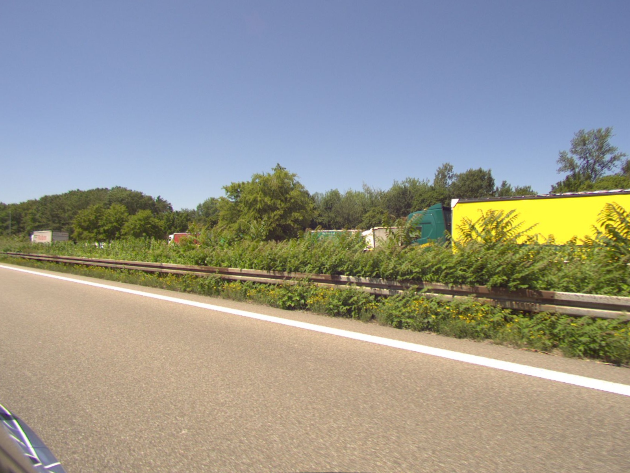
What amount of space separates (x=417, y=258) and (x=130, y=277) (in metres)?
11.4

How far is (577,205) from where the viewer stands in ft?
51.3

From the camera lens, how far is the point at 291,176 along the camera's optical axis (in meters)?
45.9

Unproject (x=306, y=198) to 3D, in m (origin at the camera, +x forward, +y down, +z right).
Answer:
(48.02, -4.49, -1.03)

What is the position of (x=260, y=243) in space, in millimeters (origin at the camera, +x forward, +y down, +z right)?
(11914, 208, -1622)

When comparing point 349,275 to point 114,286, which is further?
point 114,286

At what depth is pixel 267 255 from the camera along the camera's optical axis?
1006cm

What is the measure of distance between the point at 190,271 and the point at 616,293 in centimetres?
1075

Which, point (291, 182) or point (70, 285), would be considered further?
point (291, 182)

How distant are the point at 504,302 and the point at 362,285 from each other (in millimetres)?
2732

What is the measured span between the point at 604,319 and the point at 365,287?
3887 mm

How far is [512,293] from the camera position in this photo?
19.0 feet

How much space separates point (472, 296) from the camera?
6.24 m

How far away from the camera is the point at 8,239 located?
3667 cm

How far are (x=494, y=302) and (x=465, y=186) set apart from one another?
242 ft

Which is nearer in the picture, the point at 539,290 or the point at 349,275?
the point at 539,290

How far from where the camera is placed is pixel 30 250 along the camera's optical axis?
29.7 meters

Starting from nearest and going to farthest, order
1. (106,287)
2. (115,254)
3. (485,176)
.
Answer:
(106,287) → (115,254) → (485,176)

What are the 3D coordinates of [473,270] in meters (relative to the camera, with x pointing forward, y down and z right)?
(6.41, 0.54, 2.63)

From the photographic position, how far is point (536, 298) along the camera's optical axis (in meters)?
5.61

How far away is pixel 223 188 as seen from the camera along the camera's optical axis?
53291 millimetres

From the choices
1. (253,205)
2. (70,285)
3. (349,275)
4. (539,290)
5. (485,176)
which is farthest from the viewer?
(485,176)

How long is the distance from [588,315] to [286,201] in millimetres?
41541
